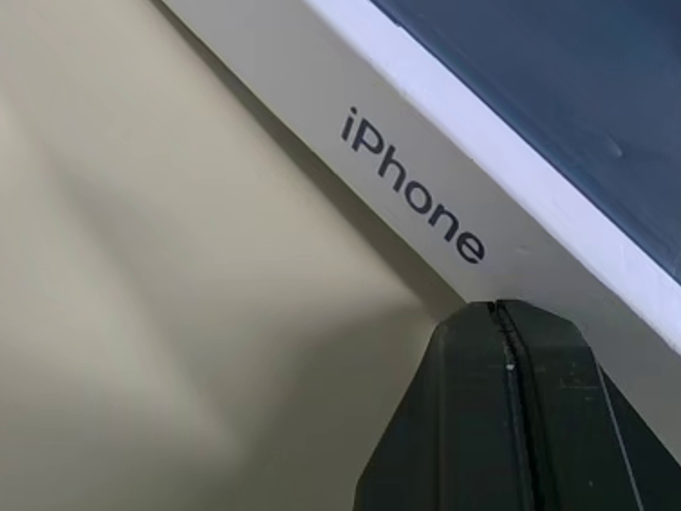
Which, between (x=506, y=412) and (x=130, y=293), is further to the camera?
(x=130, y=293)

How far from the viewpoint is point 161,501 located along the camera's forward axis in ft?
0.280

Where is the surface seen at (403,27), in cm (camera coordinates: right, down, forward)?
(0.8, -3.0, 9.4)

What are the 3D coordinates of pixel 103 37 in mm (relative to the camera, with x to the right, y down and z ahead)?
(-37, -35, 118)

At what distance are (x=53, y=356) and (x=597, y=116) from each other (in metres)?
0.077

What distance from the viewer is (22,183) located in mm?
101

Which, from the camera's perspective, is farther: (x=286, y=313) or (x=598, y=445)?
(x=286, y=313)

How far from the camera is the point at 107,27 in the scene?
119 mm

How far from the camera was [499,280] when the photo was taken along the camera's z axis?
9.0cm

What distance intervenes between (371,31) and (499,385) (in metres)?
0.050

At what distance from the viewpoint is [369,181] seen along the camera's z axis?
0.102 m

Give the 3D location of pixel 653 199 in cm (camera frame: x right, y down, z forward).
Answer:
(4.1, -0.7, 8.9)

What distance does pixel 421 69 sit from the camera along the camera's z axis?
9.1cm

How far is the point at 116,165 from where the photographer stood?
0.348 ft

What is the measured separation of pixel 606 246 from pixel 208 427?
5.4 centimetres

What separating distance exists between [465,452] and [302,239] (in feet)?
0.174

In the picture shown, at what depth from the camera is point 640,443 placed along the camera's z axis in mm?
64

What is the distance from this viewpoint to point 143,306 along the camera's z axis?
0.097 m
